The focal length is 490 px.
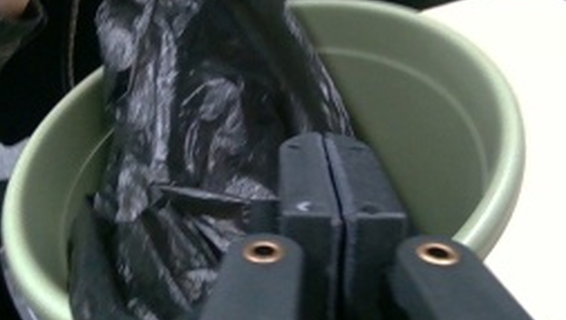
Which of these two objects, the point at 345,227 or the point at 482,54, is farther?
the point at 482,54

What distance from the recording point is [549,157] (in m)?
0.423

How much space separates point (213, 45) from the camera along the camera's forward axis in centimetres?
22.6

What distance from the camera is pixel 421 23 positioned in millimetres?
244

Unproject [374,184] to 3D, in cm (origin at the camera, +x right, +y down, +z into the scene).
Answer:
(1.7, 0.4, 8.9)

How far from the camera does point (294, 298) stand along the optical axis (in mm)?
63

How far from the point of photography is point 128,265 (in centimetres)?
17.6

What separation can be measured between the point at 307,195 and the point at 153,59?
0.156m

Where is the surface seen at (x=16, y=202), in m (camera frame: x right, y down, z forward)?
(-0.109, 0.017, 0.197)

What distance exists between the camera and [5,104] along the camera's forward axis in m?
1.341

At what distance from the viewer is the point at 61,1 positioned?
1180mm

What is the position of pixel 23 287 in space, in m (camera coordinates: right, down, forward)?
(-0.089, 0.043, 0.165)

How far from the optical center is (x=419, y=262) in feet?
0.231

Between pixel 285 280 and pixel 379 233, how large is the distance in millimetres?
20

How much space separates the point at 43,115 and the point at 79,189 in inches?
50.94

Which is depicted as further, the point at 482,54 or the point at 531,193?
the point at 531,193

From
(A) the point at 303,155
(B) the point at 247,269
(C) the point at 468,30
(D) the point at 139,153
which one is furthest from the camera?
(C) the point at 468,30

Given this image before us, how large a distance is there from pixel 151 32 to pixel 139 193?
0.261 feet

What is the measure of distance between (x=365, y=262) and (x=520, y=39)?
565 millimetres

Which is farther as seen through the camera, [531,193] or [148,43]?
[531,193]

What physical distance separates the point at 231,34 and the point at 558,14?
1.686 feet

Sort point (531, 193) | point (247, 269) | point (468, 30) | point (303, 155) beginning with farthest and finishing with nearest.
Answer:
point (468, 30) → point (531, 193) → point (303, 155) → point (247, 269)

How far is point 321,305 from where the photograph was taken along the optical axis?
0.275 feet
